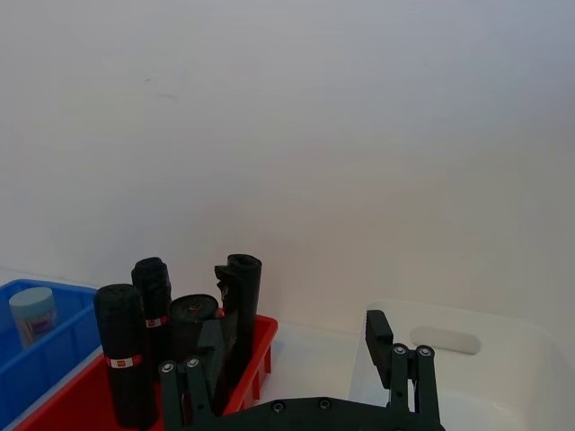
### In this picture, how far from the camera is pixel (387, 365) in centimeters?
Approximately 13.5 cm.

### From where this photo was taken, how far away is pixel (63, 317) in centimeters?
Approximately 55.0 cm.

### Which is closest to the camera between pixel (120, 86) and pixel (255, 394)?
Pixel (255, 394).

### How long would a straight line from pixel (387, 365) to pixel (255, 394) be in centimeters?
Approximately 33.8 cm.

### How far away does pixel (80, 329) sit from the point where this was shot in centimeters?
Approximately 47.6 cm.

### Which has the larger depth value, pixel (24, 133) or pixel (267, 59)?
Pixel (24, 133).

